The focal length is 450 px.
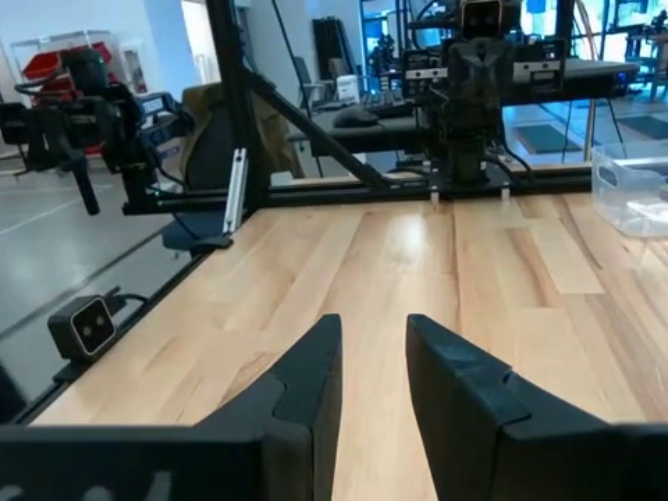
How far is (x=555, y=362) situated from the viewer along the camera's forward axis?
346 mm

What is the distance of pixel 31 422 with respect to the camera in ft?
1.155

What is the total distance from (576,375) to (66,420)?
0.391 m

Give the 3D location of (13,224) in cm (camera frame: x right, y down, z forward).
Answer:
(-296.4, -23.9, 414.9)

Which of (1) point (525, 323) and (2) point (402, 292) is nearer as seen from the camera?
(1) point (525, 323)

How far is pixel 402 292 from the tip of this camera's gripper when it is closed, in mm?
370

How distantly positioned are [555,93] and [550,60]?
3.9 cm

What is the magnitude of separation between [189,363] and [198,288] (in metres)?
0.153

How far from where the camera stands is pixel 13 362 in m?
2.013

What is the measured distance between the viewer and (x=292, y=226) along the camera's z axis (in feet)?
2.323

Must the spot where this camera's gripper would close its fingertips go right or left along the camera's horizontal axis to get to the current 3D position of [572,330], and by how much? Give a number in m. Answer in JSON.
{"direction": "right", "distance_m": 0.192}

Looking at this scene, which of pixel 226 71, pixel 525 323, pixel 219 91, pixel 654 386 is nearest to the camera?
pixel 654 386

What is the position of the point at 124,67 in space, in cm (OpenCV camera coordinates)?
(-243.4, -213.0, 524.2)

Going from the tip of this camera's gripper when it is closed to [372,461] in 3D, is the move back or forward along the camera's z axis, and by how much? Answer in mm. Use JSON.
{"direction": "forward", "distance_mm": 174}

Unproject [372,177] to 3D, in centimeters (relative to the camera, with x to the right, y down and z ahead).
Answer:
(6.5, -12.3, 76.0)

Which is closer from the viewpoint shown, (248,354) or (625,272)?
(248,354)

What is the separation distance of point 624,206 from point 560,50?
0.660 feet

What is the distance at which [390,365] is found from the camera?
36.7cm

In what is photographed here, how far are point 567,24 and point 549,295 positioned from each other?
3.873ft

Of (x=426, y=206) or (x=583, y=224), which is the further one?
(x=426, y=206)

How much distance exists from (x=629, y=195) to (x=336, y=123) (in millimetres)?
738

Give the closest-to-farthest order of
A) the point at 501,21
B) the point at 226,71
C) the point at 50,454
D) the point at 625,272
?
1. the point at 50,454
2. the point at 625,272
3. the point at 501,21
4. the point at 226,71

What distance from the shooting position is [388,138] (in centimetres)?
107.9

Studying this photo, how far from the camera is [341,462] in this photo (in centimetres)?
28.4

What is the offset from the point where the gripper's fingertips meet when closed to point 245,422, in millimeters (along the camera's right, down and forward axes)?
(-22, 3, -51)

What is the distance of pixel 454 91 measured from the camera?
0.532 m

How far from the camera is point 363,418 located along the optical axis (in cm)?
31.7
